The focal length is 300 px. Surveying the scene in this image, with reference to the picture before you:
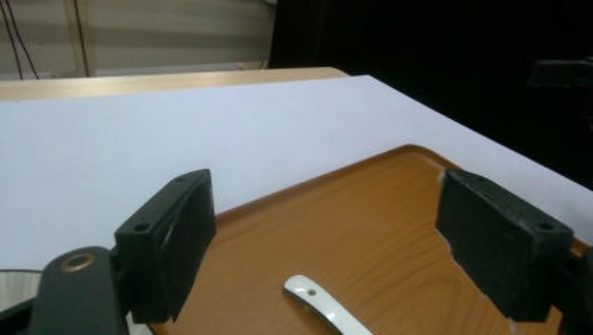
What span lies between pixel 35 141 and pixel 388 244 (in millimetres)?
313

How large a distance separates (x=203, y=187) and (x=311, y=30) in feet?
4.712

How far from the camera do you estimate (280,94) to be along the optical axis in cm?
47.2

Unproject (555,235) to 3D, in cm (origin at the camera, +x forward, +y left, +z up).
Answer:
(6.1, -5.3, -1.4)

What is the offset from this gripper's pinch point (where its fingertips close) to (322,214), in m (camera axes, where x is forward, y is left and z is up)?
(0.156, -0.013, -0.035)

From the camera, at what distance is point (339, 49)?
1.439 meters

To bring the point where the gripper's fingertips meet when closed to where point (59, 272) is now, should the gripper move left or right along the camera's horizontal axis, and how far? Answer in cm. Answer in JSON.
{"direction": "left", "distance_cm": 5.6}

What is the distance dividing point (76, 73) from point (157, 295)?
1.465m

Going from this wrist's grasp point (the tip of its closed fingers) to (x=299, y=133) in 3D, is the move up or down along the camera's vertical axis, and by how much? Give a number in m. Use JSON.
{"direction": "up", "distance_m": 0.049}

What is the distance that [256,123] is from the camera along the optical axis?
37.7cm

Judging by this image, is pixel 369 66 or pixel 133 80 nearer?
pixel 133 80

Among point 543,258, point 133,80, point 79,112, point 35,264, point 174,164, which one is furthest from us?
point 133,80

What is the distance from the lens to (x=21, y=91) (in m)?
0.342

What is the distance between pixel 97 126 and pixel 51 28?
111.6 centimetres

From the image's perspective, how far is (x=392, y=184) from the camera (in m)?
0.335

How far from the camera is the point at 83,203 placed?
0.219 meters

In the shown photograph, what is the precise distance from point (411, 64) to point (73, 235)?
50.14 inches

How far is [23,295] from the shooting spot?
159 millimetres

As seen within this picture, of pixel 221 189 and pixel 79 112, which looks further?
pixel 79 112

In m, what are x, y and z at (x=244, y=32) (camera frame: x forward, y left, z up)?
(1.596, 0.271, 0.711)

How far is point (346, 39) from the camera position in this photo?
1402mm

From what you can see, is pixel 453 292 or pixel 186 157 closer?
pixel 453 292

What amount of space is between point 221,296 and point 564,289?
169mm

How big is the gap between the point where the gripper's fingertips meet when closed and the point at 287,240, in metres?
0.133

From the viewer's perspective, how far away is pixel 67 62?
1.153 m

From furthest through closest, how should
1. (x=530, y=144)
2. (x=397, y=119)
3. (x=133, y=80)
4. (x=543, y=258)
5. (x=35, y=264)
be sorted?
(x=530, y=144)
(x=397, y=119)
(x=133, y=80)
(x=35, y=264)
(x=543, y=258)

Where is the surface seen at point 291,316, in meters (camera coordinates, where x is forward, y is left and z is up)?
(0.187, 0.002, -0.093)
